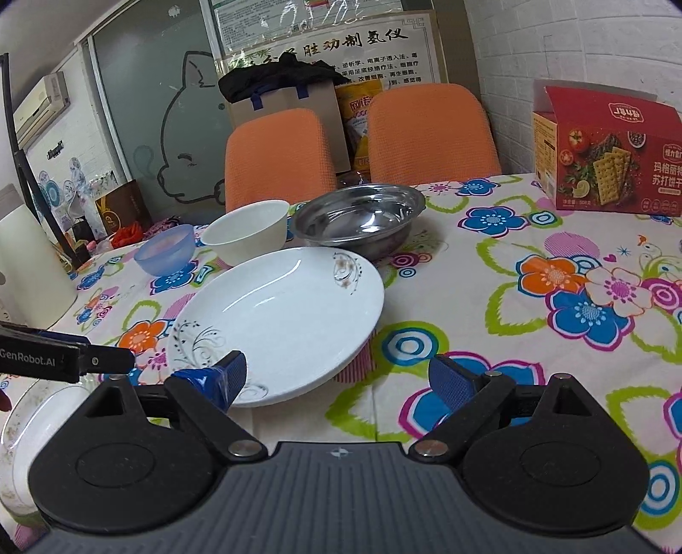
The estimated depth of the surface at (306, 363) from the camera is 0.228 m.
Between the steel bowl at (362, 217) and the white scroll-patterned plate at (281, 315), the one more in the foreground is the white scroll-patterned plate.
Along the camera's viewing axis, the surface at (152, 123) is 1.336 m out.
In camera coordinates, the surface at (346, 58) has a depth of 1.101 m.
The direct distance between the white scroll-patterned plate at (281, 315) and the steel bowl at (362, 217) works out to 0.154 m.
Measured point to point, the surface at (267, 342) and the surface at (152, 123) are 1.696 m apart.
